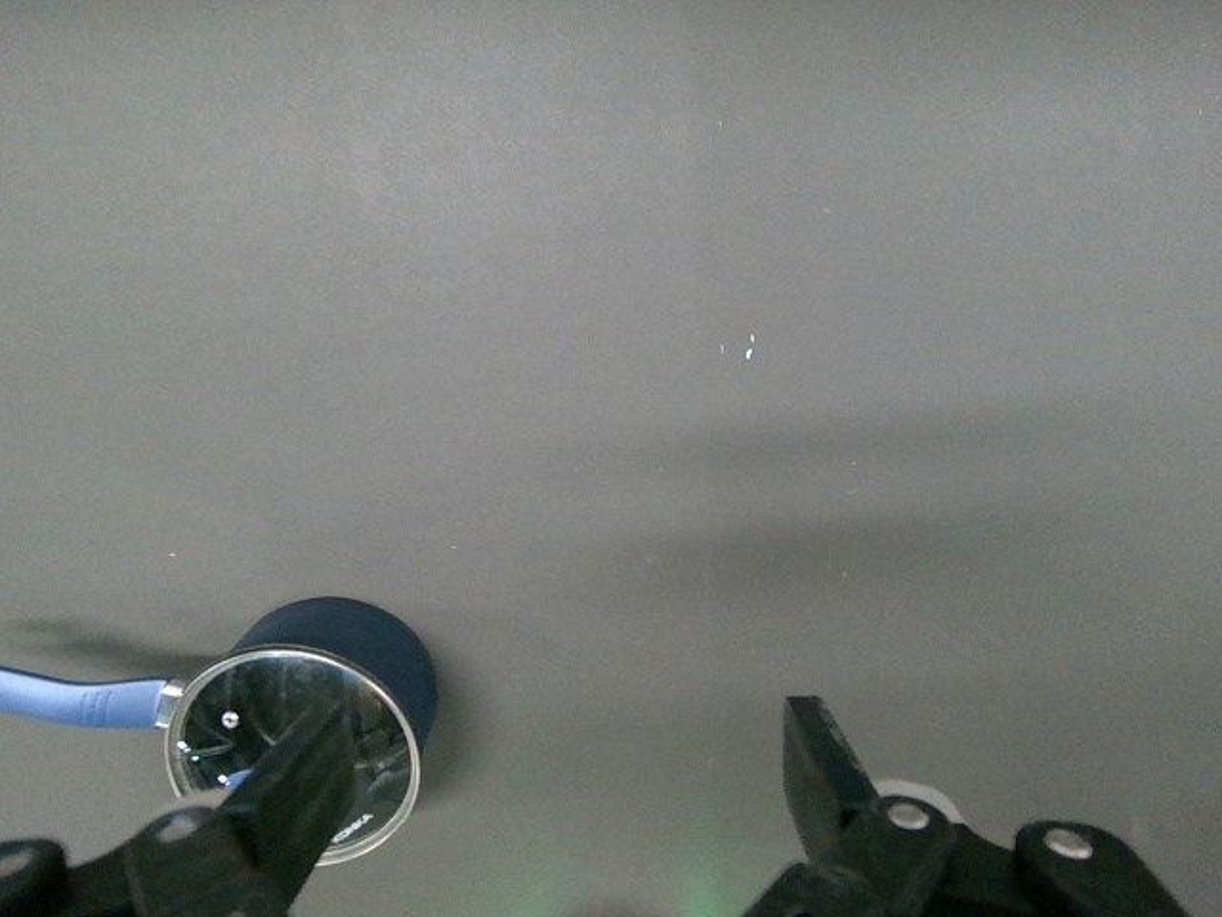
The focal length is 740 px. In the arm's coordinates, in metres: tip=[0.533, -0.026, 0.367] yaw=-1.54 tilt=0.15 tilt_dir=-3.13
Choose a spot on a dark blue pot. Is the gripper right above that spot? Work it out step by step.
Dark blue pot: at (363, 640)
Where the gripper would land: (603, 430)
Offset right in the image ~ -0.173 m
Offset up in the image ~ -0.143 m
Image right, in the arm's axes = (cos(yaw), sin(yaw)) = (cos(-1.54), sin(-1.54)) = (0.031, -1.000)
Image up, in the arm's axes = (-sin(yaw), cos(yaw)) = (1.000, 0.031)
Move = offset right * image right + offset up * image up = -0.173 * (0.031, -1.000) + (-0.143) * (1.000, 0.031) = (-0.148, 0.169) m
Target = tip + move = (0.533, -0.026) + (-0.148, 0.169) = (0.385, 0.143) m
Distance to move = sqrt((-0.148)**2 + 0.169**2) = 0.225 m
Lined up (within 0.02 m)? 0.225 >= 0.02, so no
